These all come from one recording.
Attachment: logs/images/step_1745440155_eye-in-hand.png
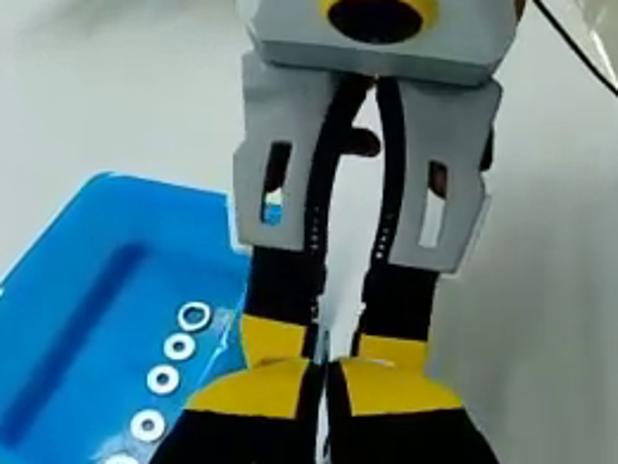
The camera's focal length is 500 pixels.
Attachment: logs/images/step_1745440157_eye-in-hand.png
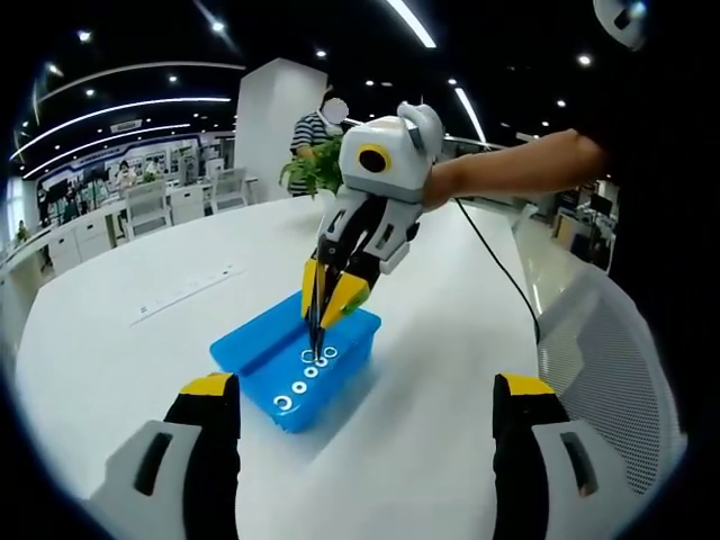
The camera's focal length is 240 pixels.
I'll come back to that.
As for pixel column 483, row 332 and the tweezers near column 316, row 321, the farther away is pixel column 483, row 332.
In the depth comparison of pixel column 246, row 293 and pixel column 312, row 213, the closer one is pixel column 246, row 293.
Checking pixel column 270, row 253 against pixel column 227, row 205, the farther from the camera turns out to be pixel column 227, row 205.
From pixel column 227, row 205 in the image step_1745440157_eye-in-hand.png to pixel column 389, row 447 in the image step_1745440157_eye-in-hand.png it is 290.9 cm.
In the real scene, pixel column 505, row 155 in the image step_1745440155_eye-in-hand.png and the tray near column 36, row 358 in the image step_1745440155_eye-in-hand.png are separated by 33.6 cm, point to point.
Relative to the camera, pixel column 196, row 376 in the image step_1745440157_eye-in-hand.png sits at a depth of 21.6 cm.
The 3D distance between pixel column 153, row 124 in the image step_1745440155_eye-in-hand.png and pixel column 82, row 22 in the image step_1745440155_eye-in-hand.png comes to 33.0 cm.
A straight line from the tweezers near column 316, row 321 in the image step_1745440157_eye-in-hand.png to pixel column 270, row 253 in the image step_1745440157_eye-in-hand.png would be 43.0 cm long.
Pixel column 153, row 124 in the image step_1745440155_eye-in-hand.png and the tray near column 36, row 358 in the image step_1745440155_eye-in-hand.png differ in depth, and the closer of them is the tray near column 36, row 358 in the image step_1745440155_eye-in-hand.png.
